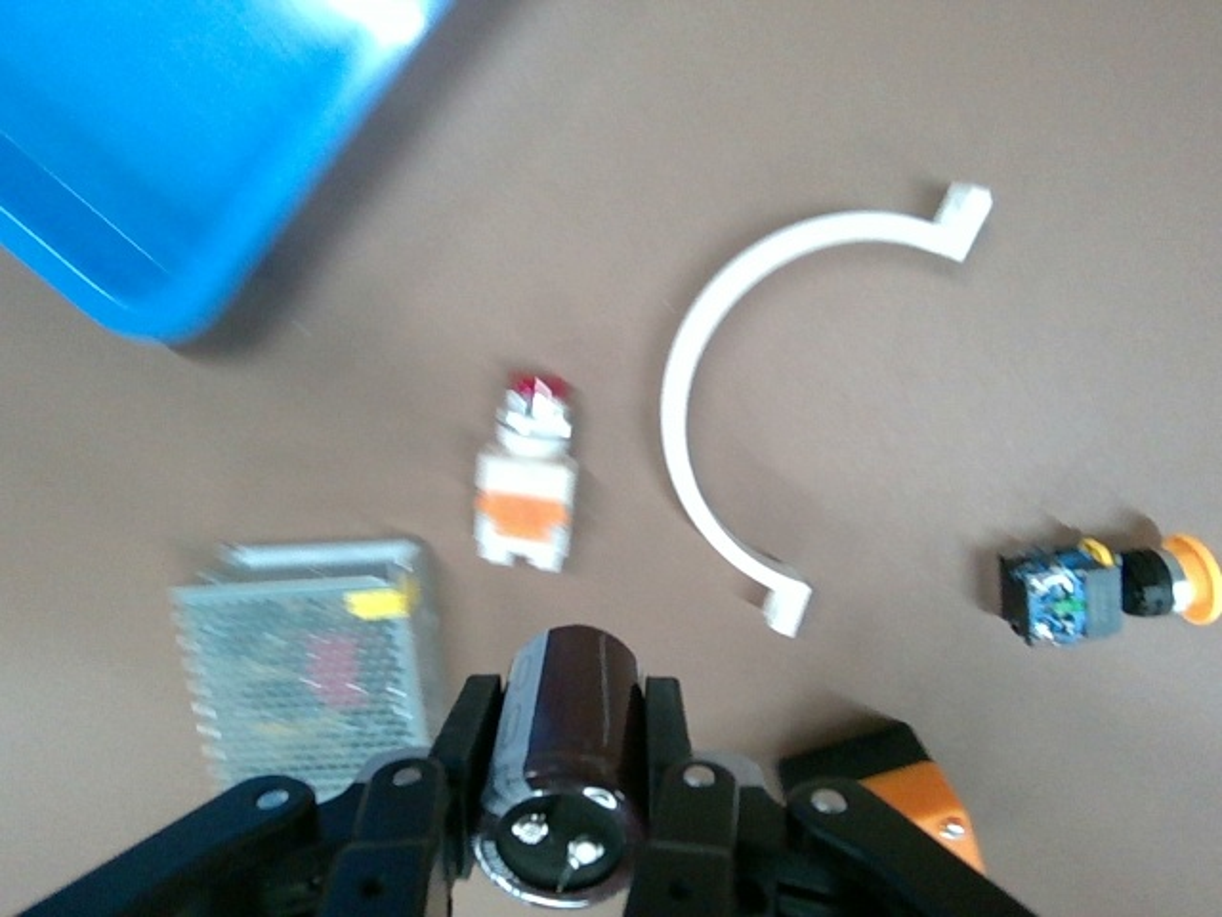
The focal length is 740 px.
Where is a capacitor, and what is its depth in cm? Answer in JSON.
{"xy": [562, 822], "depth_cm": 11.4}
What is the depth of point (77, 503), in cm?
34.5
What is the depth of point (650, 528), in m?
0.338
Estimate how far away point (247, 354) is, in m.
0.326
